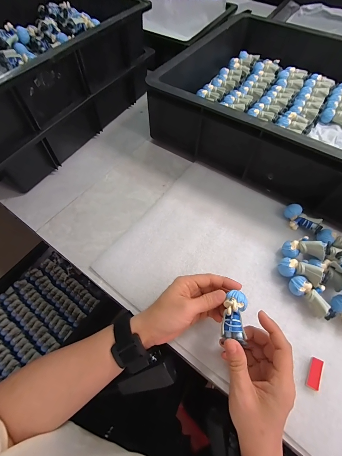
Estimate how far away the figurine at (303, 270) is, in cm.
31.8
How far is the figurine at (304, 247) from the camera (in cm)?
33.3
